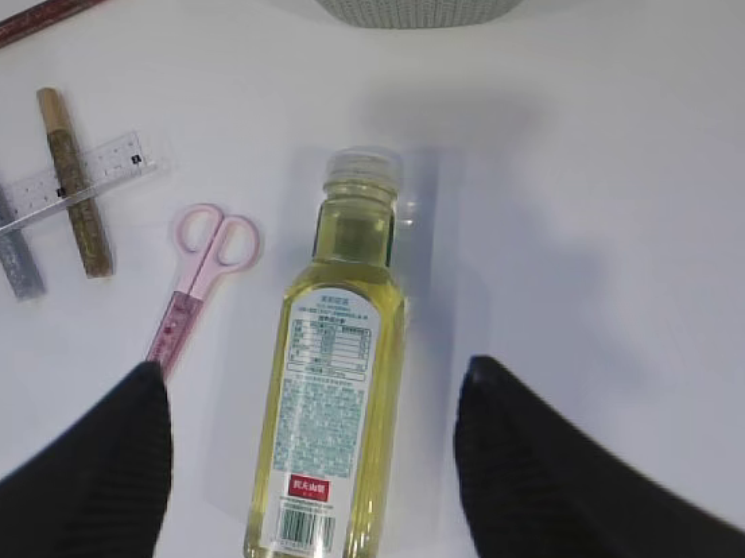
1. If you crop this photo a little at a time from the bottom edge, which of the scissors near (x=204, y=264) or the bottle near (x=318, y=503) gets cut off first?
the bottle
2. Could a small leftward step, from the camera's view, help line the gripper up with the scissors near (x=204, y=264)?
yes
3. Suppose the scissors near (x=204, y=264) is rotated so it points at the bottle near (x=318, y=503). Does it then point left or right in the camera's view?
right
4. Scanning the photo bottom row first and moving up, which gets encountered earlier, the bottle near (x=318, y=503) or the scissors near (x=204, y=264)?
the bottle
